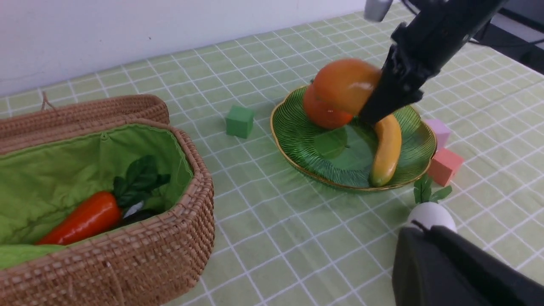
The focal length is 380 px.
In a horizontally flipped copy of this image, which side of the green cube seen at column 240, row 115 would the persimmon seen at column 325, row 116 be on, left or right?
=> left
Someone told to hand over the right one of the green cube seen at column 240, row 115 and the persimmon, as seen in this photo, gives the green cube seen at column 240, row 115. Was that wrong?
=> yes
